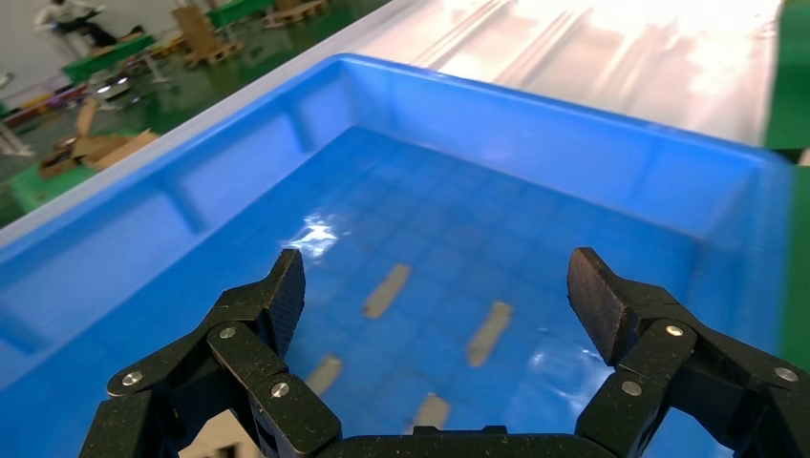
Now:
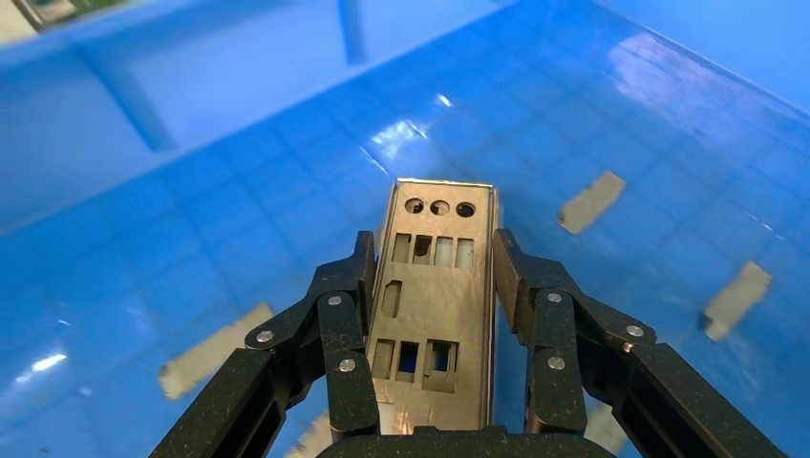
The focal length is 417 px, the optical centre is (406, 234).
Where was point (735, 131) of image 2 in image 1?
[484, 206]
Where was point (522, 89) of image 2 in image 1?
[331, 216]
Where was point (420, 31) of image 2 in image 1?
[248, 192]
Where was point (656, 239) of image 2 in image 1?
[434, 304]
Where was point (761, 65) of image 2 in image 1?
[491, 155]
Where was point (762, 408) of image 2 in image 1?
[511, 407]
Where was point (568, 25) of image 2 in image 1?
[363, 155]
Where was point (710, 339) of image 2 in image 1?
[474, 368]
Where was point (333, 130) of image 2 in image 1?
[187, 291]
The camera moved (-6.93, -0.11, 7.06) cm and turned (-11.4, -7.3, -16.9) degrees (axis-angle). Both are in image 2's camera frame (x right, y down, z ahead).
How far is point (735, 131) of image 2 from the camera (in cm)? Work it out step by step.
Match in image 1: (484, 206)
Lens distortion: small
Corrected for the turn = (484, 206) rotated by (11.4, 7.3, 16.9) degrees = (561, 153)
Parallax in x = 561 - 735 = -174 px
Pixels from centre = 561 - 406 = 155 px
Depth = (focal length * move right - pixels from centre * move ahead) / parallax = (417 * (-6.93) - 155 * 7.06) / (-174) = (-2889.81 - 1094.3) / (-174) = -3984.11 / (-174) = 22.9 cm
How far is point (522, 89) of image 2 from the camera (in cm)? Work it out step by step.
Match in image 1: (331, 216)
Lens distortion: small
Corrected for the turn = (331, 216) rotated by (11.4, 7.3, 16.9) degrees = (404, 119)
Parallax in x = 404 - 522 = -118 px
Pixels from centre = 404 - 406 = -2 px
Depth = (focal length * move right - pixels from centre * move ahead) / parallax = (417 * (-6.93) - (-2) * 7.06) / (-118) = (-2889.81 - (-14.12)) / (-118) = -2875.69 / (-118) = 24.4 cm
